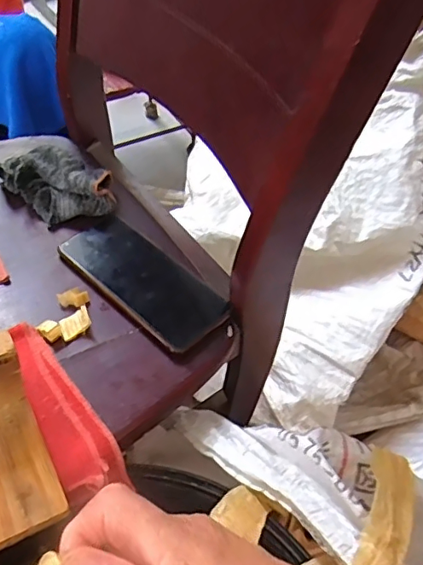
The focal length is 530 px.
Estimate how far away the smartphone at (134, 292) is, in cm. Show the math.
Edges: (84, 230), (208, 334)
Physical size across the view ≈ 15.1 cm
Size in pixels = √((208 − 84)² + (334 − 230)²) = 162 px
Depth = focal length × physical size / size in pixels = 530 × 15.1 / 162 = 49.4 cm
